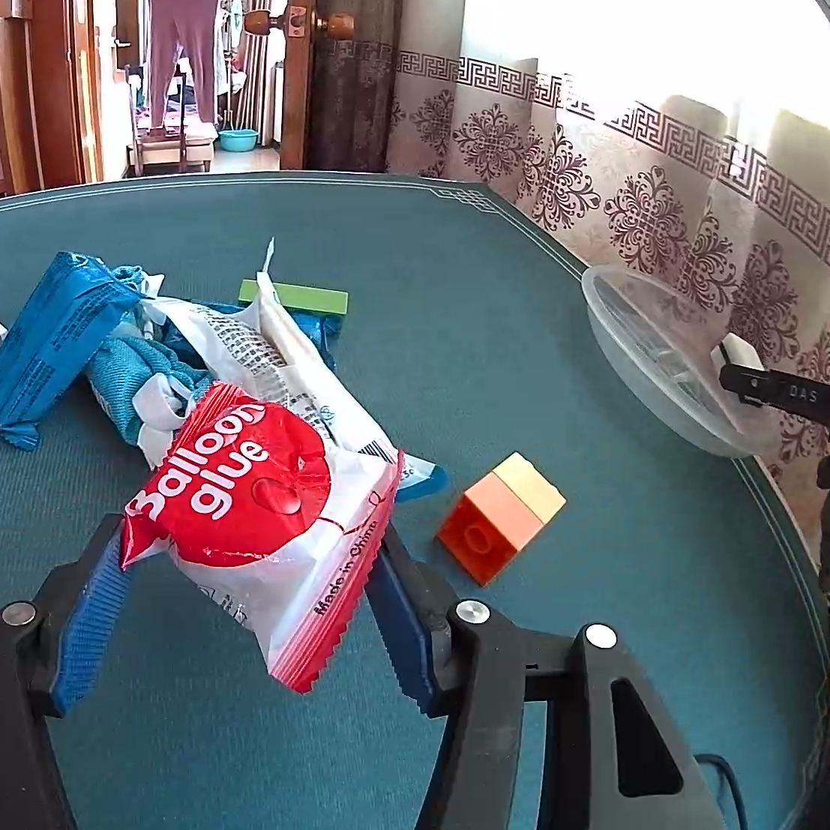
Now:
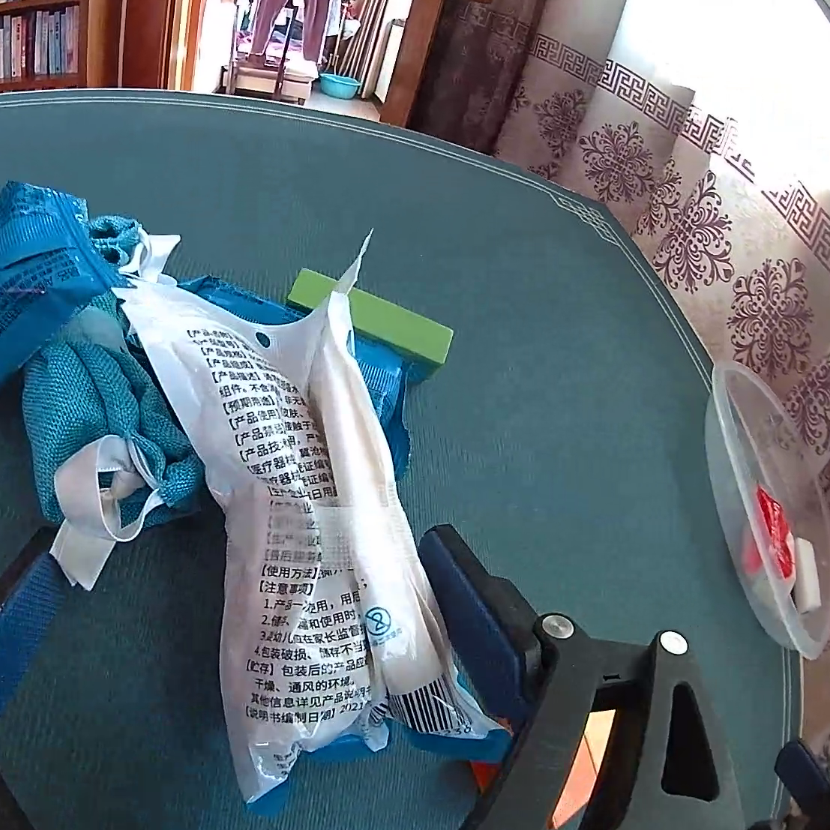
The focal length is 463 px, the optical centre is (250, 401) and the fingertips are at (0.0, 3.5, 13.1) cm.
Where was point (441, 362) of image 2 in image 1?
[344, 313]
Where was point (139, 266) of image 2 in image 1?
[145, 292]
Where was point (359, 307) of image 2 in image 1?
[286, 293]
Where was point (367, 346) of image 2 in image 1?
[294, 314]
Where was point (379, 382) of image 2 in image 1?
[307, 332]
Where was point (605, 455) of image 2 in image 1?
[507, 359]
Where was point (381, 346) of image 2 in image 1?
[303, 313]
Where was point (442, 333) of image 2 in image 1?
[340, 295]
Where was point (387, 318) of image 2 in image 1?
[302, 295]
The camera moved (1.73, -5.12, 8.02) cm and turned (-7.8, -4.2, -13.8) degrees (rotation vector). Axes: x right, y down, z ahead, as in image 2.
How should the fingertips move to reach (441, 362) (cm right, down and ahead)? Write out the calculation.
In image 1: (344, 313)
Lens distortion: small
With the camera's turn undone = (344, 313) rotated by (7.8, 4.2, 13.8) degrees = (411, 275)
Disparity in y = 275 − 362 = -87 px
Pixels from centre = 275 − 401 = -126 px
Depth = (focal length × move down − pixels from centre × move ahead) / disparity = (463 × (-5.12) − (-126) × 8.02) / (-87) = (-2370.56 − (-1010.52)) / (-87) = -1360.04 / (-87) = 15.6 cm
Right of the camera ≈ 6.9 cm
Down from the camera ≈ -1.4 cm
From the fingertips = (right, down, depth) − fingertips = (6.9, -1.4, 15.6) − (0.0, 3.5, 13.1) = (6.9, -4.9, 2.5) cm
Is that point where the fingertips would close? no
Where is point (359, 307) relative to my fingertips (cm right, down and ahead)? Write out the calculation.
In image 1: (286, 293)
Lens distortion: small
With the camera's turn undone = (286, 293) rotated by (7.8, 4.2, 13.8) degrees = (356, 240)
Disparity in y = 240 − 307 = -67 px
Pixels from centre = 240 − 401 = -161 px
Depth = (focal length × move down − pixels from centre × move ahead) / disparity = (463 × (-5.12) − (-161) × 8.02) / (-67) = (-2370.56 − (-1291.22)) / (-67) = -1079.34 / (-67) = 16.1 cm
Right of the camera ≈ 3.9 cm
Down from the camera ≈ -3.4 cm
From the fingertips = (right, down, depth) − fingertips = (3.9, -3.4, 16.1) − (0.0, 3.5, 13.1) = (3.9, -6.9, 3.0) cm
Is that point where the fingertips would close? no
